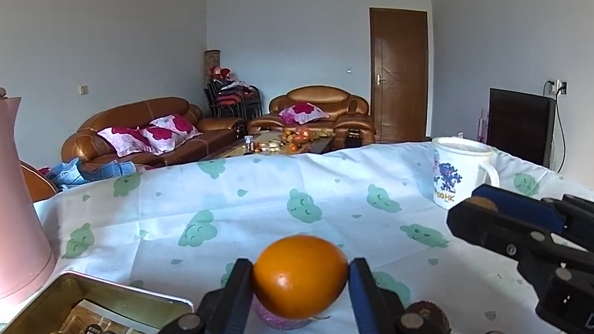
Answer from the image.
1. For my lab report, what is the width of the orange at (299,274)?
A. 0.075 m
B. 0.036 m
B.
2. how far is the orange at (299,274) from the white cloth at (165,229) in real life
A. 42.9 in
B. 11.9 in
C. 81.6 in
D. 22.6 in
B.
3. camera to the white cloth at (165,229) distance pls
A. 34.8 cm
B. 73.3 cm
A.
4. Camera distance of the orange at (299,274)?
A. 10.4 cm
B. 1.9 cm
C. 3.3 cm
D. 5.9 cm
A.
